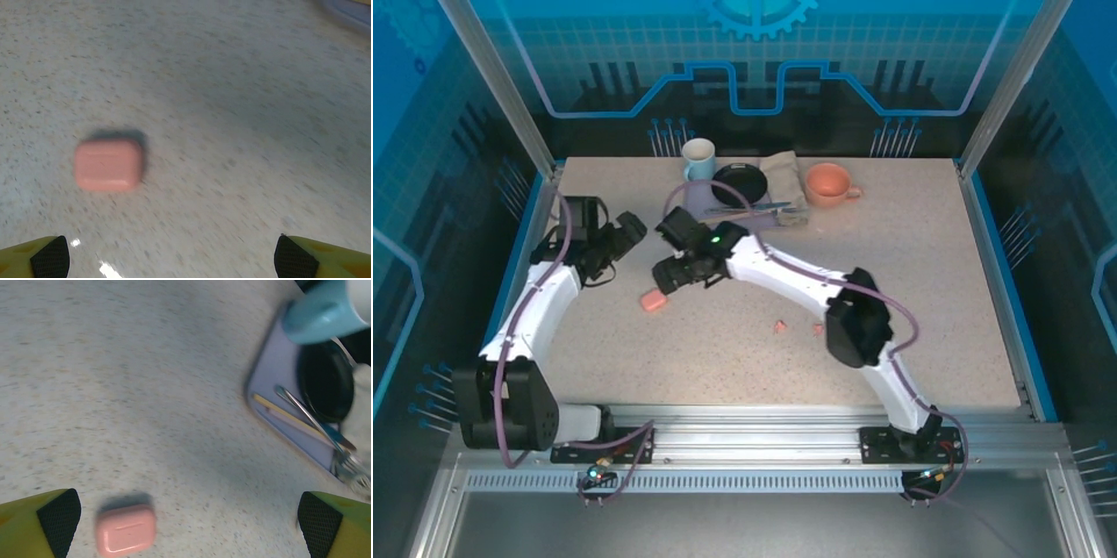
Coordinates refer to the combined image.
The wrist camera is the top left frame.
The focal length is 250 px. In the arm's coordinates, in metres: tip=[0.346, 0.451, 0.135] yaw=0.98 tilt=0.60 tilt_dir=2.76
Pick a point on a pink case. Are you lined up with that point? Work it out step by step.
Pink case: pixel (107, 165)
Spot straight below the gripper: (190, 215)
Error right in the image ≈ -0.065 m
Error up in the image ≈ 0.041 m
Image right, in the arm's axes = (cos(yaw), sin(yaw)) = (cos(0.98), sin(0.98)) = (0.557, 0.830)
Image up, in the arm's axes = (-sin(yaw), cos(yaw)) = (-0.830, 0.557)
Move = error right * image right + error up * image up = -0.065 * (0.557, 0.830) + 0.041 * (-0.830, 0.557) = (-0.070, -0.031) m
Goal = tip + move = (0.346, 0.451) + (-0.070, -0.031) = (0.276, 0.420) m
Distance to move = sqrt((-0.070)^2 + (-0.031)^2) = 0.077 m
Lined up (within 0.02 m)? 0.077 >= 0.02, so no
